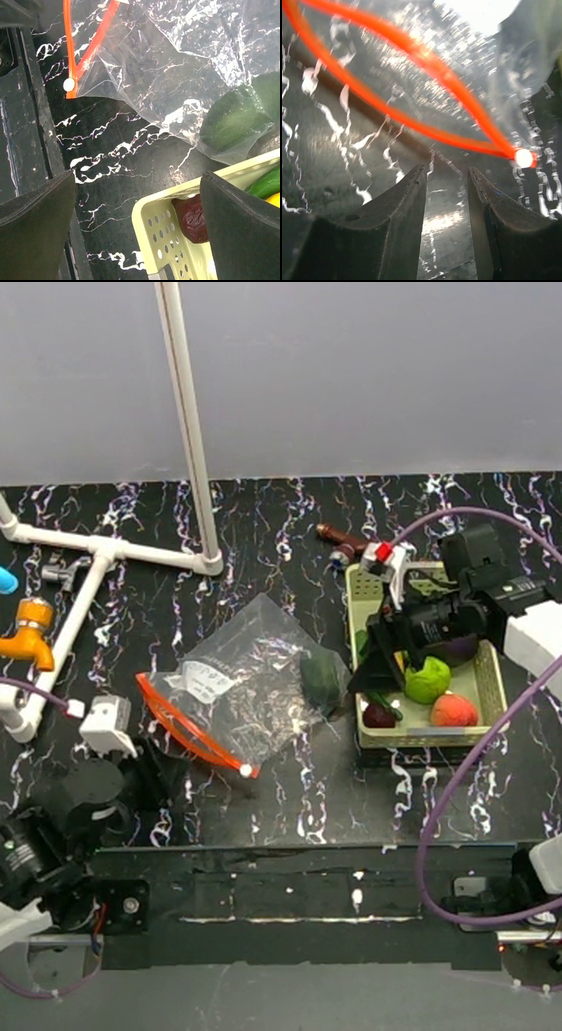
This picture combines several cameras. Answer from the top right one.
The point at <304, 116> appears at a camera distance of 8 in.
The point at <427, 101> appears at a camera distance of 10 in.
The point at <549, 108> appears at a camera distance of 12 in.
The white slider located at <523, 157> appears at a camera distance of 8 in.
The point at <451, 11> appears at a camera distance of 11 in.
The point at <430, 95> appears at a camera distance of 10 in.
